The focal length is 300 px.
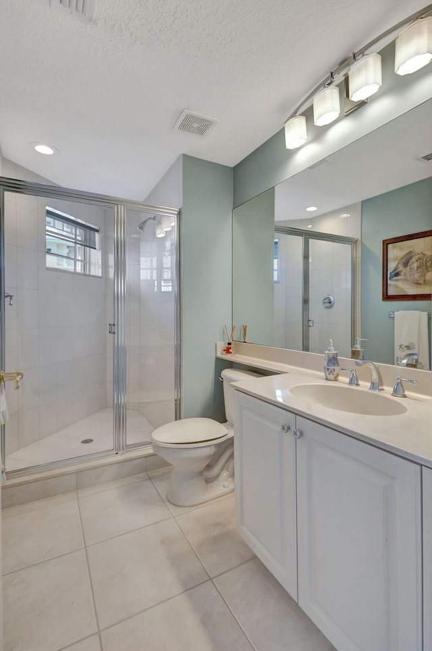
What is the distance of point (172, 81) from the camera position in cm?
157

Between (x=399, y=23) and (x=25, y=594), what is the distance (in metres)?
2.78

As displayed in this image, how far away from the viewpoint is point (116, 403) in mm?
2312

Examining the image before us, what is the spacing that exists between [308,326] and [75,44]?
6.00ft

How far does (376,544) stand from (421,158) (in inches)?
56.7

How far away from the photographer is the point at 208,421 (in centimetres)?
210

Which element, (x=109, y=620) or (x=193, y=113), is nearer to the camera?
(x=109, y=620)

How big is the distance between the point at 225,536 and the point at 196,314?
4.77 ft

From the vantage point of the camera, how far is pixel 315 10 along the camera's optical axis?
120cm

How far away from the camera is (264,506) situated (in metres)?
1.25

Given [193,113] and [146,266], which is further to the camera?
[146,266]

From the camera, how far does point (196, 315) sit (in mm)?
2393

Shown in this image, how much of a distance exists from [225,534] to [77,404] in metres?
1.80

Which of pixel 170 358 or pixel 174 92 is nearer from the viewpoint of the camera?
pixel 174 92

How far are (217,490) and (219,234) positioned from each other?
6.20 feet

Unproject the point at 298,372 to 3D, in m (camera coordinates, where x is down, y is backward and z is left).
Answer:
(0.29, -1.85, -0.50)

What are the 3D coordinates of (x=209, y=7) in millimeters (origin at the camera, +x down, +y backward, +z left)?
(-1255, -1189, 25)

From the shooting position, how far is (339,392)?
4.70 ft

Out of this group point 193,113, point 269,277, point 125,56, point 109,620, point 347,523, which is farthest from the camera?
point 269,277

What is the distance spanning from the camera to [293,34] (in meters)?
1.30

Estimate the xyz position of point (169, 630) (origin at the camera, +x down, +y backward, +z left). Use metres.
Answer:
(1.13, -1.12, 0.17)

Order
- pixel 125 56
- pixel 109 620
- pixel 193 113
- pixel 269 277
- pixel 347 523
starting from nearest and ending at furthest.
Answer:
pixel 347 523
pixel 109 620
pixel 125 56
pixel 193 113
pixel 269 277

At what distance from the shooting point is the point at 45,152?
2.24 meters
